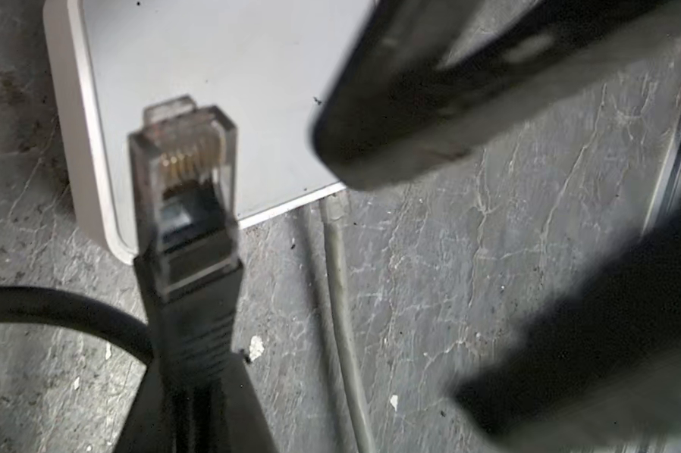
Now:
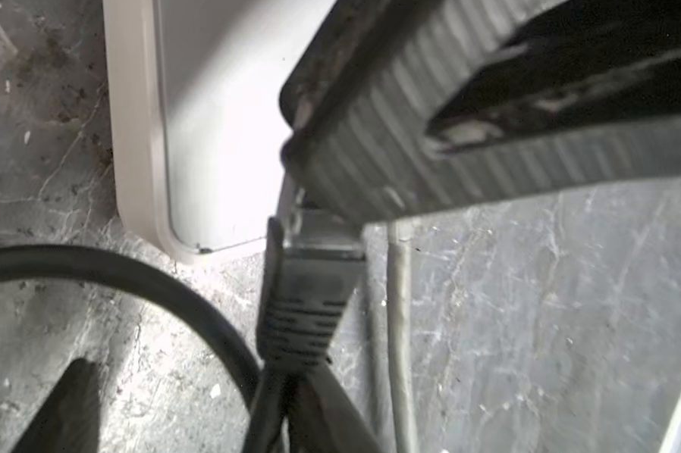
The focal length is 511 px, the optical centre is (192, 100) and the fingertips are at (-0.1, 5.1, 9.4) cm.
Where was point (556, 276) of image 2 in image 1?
[485, 232]
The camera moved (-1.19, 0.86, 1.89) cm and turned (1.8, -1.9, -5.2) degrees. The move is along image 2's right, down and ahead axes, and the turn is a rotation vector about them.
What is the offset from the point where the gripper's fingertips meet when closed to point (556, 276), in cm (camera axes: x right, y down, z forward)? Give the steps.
Same point in image 1: (485, 232)
Lens distortion: small
With the camera's turn undone = (485, 232) rotated by (-1.8, 1.9, 5.2) degrees = (496, 280)
Disparity in x = 496 - 556 = -60 px
Pixels from centre = 496 - 192 = 304 px
Depth = (focal length * move right - pixels from centre * move ahead) / disparity = (511 * (-1.19) - 304 * 1.89) / (-60) = (-608.09 - 574.56) / (-60) = -1182.65 / (-60) = 19.7 cm
Right of the camera ≈ 14.1 cm
Down from the camera ≈ 6.4 cm
From the fingertips = (right, down, depth) - fingertips = (14.1, 6.4, 19.7) - (-0.1, 5.1, 9.4) = (14.2, 1.3, 10.3) cm
Would the fingertips close on that exact spot? no
